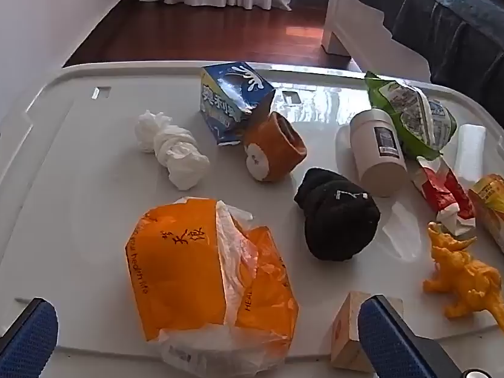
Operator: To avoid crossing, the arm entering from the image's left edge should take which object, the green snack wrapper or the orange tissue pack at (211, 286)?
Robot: the orange tissue pack
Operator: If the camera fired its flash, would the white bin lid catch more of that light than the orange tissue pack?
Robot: no
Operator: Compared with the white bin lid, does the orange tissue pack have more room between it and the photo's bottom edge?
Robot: no
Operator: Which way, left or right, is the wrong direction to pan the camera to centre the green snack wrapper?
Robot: left
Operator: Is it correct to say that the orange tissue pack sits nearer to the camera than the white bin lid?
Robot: yes
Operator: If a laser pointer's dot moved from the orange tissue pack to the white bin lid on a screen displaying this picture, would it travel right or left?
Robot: left
